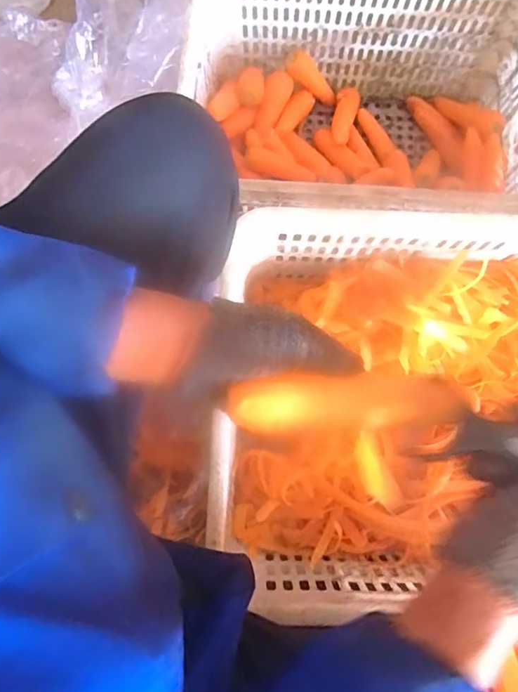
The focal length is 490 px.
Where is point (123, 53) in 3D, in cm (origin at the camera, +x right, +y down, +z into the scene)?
(-19.5, -42.2, 68.4)

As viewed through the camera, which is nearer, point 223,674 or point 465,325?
point 223,674

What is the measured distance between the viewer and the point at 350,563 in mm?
620

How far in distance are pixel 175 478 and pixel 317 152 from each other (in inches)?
23.28

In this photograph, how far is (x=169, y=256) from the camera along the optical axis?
0.42 meters

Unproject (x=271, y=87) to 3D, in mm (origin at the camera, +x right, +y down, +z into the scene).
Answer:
(21, -440, 805)

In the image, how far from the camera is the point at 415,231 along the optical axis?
0.56 metres

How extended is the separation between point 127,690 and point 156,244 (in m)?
0.30

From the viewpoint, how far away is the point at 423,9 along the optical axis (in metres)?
0.69

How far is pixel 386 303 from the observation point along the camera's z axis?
2.020 ft

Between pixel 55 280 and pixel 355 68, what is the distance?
0.74 metres

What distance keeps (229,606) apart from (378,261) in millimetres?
449

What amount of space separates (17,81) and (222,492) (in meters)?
0.71

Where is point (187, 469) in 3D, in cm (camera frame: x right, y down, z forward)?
(-11.3, 19.3, 79.7)

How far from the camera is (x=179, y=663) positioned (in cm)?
28.0

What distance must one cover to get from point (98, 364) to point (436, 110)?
0.82 metres

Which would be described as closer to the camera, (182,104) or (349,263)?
(182,104)

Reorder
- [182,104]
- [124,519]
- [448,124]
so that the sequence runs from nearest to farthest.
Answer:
[124,519] → [182,104] → [448,124]

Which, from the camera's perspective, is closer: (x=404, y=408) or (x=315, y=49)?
(x=404, y=408)

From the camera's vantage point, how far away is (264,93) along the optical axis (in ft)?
2.65

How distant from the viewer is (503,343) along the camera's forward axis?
2.061 feet

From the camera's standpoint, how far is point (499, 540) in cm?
27.9

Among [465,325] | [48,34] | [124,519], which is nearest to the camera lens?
[124,519]
